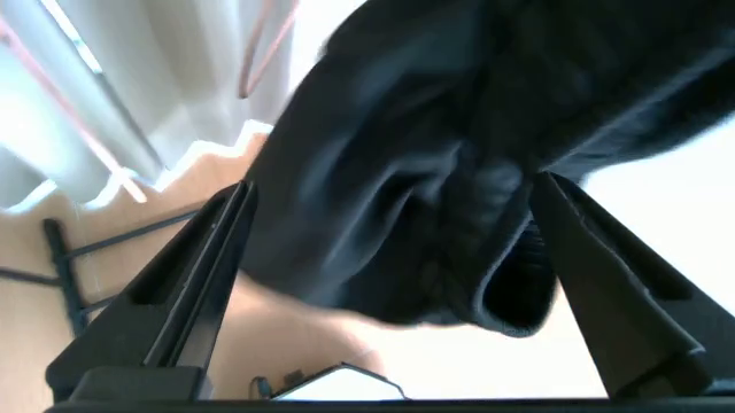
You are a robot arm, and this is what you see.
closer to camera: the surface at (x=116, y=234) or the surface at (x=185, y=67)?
The surface at (x=185, y=67)
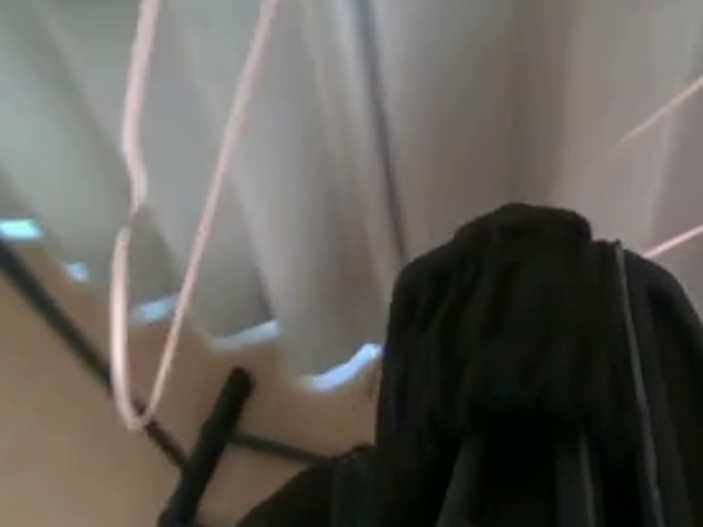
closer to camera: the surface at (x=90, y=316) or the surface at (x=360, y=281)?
The surface at (x=360, y=281)
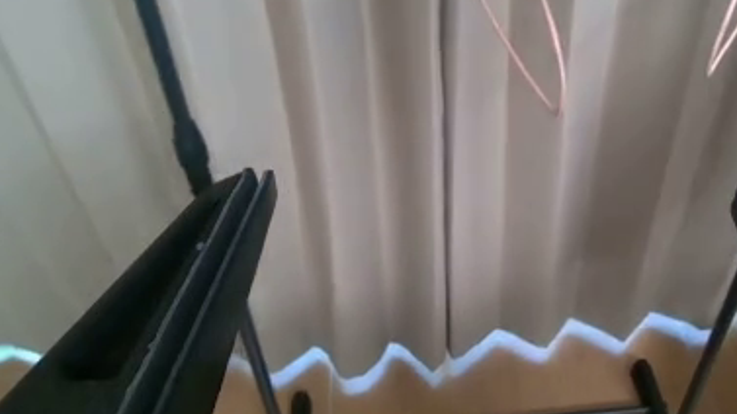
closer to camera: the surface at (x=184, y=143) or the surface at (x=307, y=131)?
The surface at (x=184, y=143)
